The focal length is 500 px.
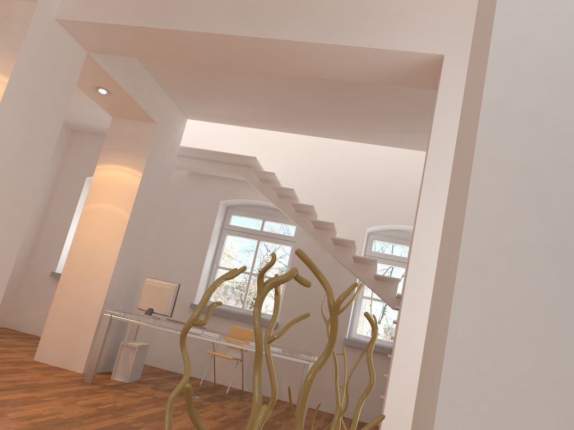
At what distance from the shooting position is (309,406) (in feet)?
22.1

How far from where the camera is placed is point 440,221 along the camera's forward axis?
314 centimetres

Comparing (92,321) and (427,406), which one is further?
(92,321)

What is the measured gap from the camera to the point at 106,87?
17.5 feet

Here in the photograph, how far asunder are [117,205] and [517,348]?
5.72m

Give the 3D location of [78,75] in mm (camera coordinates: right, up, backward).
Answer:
(-1907, 1272, -4540)

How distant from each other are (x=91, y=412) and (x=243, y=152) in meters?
4.81

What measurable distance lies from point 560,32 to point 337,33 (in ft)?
10.0

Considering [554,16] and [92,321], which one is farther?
[92,321]

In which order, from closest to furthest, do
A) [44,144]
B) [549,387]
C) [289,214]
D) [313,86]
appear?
[549,387] → [44,144] → [313,86] → [289,214]

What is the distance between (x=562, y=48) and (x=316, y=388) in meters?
6.57

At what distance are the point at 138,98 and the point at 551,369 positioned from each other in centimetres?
553

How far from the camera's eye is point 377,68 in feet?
12.4

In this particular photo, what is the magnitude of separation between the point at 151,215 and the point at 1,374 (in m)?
2.48

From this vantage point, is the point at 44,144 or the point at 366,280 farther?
the point at 366,280

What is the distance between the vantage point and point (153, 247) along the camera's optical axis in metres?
7.73

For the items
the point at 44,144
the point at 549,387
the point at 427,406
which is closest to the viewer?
the point at 549,387

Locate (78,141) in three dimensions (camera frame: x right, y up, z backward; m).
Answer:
(-3.56, 1.26, -8.50)

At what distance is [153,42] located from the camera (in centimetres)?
416

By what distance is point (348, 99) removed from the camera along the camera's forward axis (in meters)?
5.23

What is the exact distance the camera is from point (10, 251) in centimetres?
411

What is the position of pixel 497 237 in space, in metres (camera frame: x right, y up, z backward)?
(0.29, -0.03, -0.69)

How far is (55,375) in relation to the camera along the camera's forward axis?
4.99m
